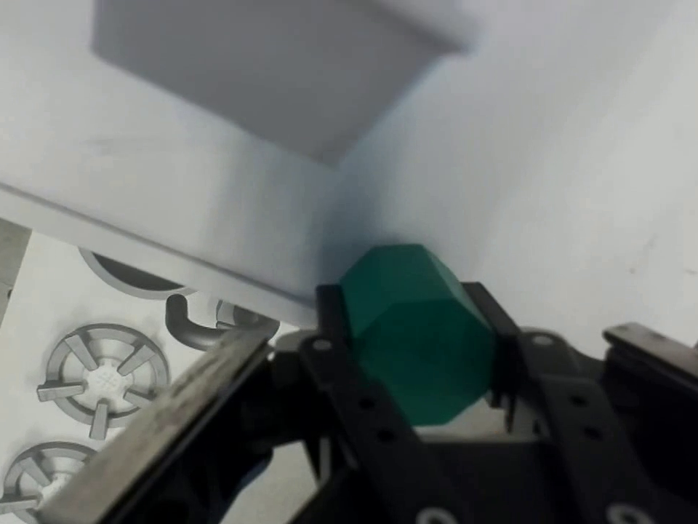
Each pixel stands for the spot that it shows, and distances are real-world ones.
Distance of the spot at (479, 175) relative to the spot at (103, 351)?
~0.51 m
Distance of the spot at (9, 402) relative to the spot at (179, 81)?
~0.57 m
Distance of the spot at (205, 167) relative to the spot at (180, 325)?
~0.30 m
